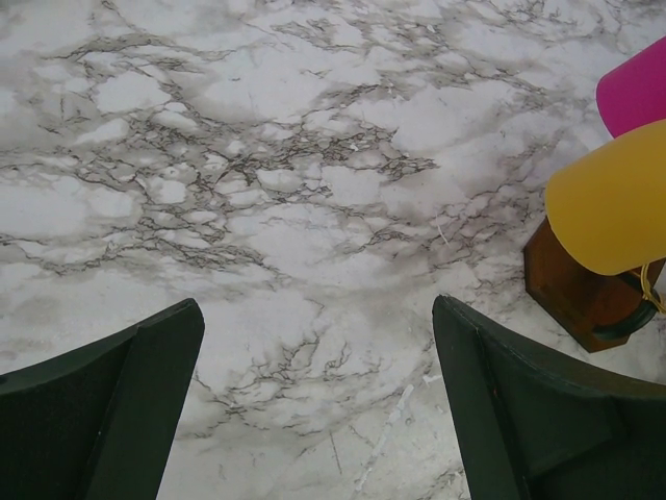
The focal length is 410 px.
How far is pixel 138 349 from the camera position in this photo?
0.329 feet

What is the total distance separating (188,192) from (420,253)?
210 mm

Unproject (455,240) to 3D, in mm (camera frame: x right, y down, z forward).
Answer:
(114, -15, 393)

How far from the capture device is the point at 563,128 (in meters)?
0.488

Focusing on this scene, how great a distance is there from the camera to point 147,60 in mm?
357

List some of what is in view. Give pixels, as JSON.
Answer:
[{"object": "yellow glass", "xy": [610, 197]}]

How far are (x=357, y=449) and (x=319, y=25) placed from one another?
40.9 centimetres

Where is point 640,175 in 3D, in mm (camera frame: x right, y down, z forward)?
(171, -45, 227)

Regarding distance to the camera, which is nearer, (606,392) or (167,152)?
(606,392)

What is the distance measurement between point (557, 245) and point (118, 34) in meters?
0.457

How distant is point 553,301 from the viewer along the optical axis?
387 mm

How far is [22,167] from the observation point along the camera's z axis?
302 mm

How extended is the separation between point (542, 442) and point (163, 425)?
9.7 cm

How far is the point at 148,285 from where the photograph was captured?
30.2 centimetres

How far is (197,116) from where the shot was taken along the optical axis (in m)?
0.355

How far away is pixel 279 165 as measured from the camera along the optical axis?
1.192ft

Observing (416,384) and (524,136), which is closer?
(416,384)

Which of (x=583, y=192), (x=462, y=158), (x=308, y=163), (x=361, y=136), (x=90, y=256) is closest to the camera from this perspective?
(x=583, y=192)
